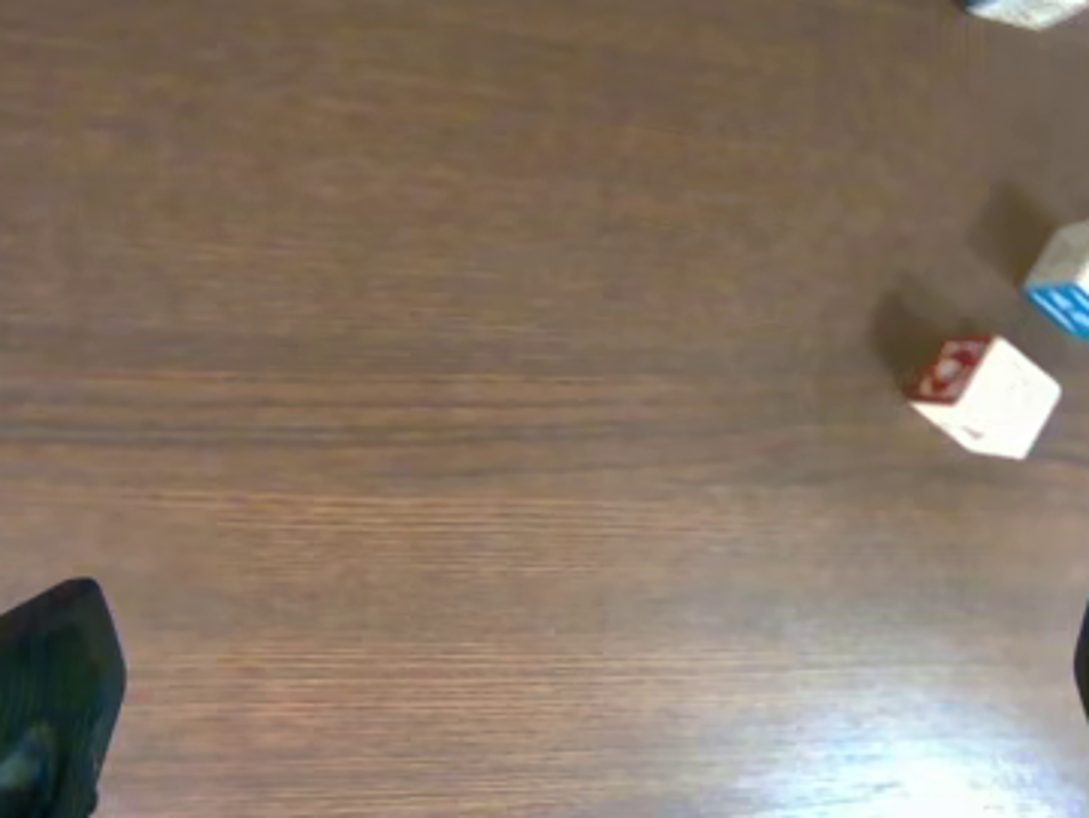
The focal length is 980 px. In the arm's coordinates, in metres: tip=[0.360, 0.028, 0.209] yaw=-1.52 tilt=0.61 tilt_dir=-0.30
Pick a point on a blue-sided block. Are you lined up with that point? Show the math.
Blue-sided block: pixel (1063, 300)
Where the gripper would land if lowered vertically: (438, 465)
Offset right in the picture: about 0.219 m
Offset up in the picture: about 0.057 m
Picture right, in the arm's axes = (cos(yaw), sin(yaw)) = (cos(-1.52), sin(-1.52)) = (0.051, -0.999)
Picture up, in the arm's axes = (-sin(yaw), cos(yaw)) = (0.999, 0.051)
Move = offset right * picture right + offset up * picture up = 0.219 * (0.051, -0.999) + 0.057 * (0.999, 0.051) = (0.068, -0.216) m
New position = tip + move = (0.360, 0.028) + (0.068, -0.216) = (0.428, -0.188) m
Length of the move = sqrt(0.068^2 + (-0.216)^2) = 0.226 m
Lined up (within 0.02 m)? 0.226 >= 0.02, so no
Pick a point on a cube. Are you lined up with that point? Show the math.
Cube: pixel (981, 390)
Where the gripper would land if lowered vertically: (438, 465)
Offset right in the picture: about 0.176 m
Offset up in the picture: about 0.025 m
Picture right, in the arm's axes = (cos(yaw), sin(yaw)) = (cos(-1.52), sin(-1.52)) = (0.051, -0.999)
Picture up, in the arm's axes = (-sin(yaw), cos(yaw)) = (0.999, 0.051)
Move = offset right * picture right + offset up * picture up = 0.176 * (0.051, -0.999) + 0.025 * (0.999, 0.051) = (0.034, -0.175) m
New position = tip + move = (0.360, 0.028) + (0.034, -0.175) = (0.394, -0.147) m
Length of the move = sqrt(0.034^2 + (-0.175)^2) = 0.178 m
Lined up (within 0.02 m)? 0.178 >= 0.02, so no
